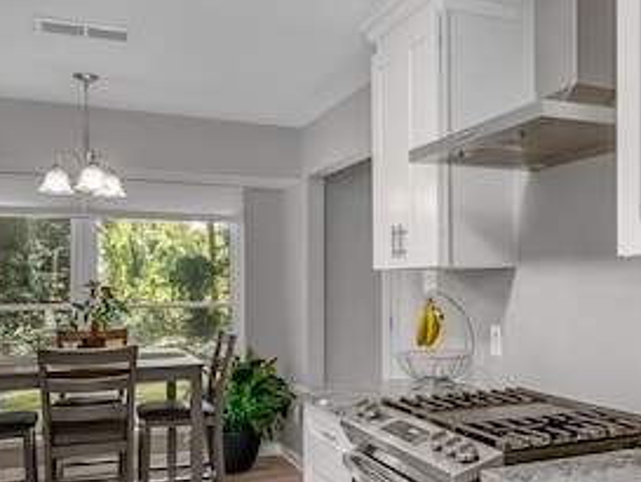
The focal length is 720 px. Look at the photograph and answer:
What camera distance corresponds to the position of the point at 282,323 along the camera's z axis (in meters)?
5.74

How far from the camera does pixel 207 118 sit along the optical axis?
203 inches

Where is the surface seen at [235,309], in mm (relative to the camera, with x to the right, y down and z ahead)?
(-626, 545, 5735)

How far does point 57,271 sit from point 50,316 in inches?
12.4

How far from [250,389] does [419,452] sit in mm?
3512

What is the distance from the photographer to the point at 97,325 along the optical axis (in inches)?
163

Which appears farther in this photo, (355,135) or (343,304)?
(343,304)

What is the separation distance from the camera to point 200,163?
5.11 meters

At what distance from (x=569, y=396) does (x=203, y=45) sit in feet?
7.86

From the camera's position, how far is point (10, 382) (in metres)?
3.72

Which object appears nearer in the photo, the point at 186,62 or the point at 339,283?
the point at 186,62

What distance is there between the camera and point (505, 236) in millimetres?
2727

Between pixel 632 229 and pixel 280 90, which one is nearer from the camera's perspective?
pixel 632 229

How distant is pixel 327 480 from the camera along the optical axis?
2.79 m

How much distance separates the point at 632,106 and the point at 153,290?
14.5 ft

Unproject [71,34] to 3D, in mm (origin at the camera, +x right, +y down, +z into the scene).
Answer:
(-1077, -901, 3536)

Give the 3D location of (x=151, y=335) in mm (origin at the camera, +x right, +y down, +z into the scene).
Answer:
(-1215, 713, 5541)

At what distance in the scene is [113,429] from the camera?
370cm

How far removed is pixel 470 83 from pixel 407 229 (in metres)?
0.62

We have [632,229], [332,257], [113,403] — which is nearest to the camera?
[632,229]

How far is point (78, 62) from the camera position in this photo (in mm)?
3987

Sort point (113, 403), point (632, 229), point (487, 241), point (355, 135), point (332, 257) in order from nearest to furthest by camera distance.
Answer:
point (632, 229), point (487, 241), point (113, 403), point (355, 135), point (332, 257)

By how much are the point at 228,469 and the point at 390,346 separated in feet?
6.28
